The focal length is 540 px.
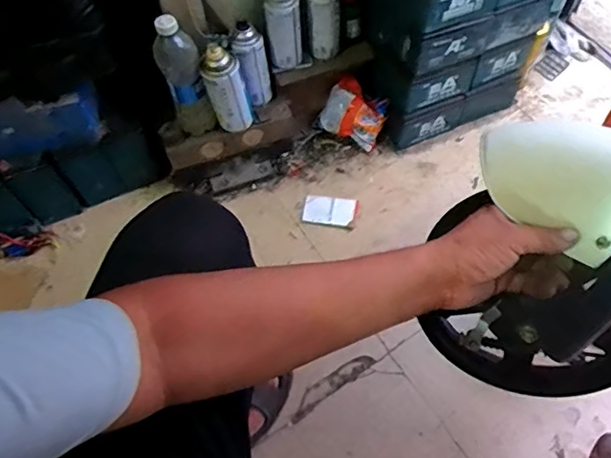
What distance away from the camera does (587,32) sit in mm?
1321

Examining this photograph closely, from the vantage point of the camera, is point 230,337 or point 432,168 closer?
point 230,337

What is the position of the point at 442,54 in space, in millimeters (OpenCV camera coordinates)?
(247, -316, 950)

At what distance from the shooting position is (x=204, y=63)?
2.909 feet

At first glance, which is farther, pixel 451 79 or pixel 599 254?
pixel 451 79

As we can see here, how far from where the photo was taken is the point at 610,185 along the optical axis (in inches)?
17.45

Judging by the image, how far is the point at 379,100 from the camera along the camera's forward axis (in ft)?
3.578

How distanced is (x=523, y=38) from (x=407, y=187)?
37.7 cm

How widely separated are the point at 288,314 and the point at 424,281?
0.115 meters

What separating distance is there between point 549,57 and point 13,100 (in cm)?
113.9

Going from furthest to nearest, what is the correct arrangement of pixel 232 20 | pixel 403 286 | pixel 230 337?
1. pixel 232 20
2. pixel 403 286
3. pixel 230 337

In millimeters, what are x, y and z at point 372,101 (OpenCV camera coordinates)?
(139, -262, 1094)

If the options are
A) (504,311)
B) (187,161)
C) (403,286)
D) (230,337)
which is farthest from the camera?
(187,161)

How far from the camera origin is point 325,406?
88.1 cm

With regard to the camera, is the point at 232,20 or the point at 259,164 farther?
the point at 259,164

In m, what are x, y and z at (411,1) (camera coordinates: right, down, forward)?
(0.194, -0.417, 0.965)

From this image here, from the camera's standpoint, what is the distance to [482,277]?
1.461 feet

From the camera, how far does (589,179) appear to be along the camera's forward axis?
449 millimetres

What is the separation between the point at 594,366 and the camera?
597 millimetres

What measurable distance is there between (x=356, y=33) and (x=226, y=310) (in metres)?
0.800

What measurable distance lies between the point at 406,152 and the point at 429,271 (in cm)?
72.9

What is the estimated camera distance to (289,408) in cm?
87.8

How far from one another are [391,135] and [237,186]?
332 mm
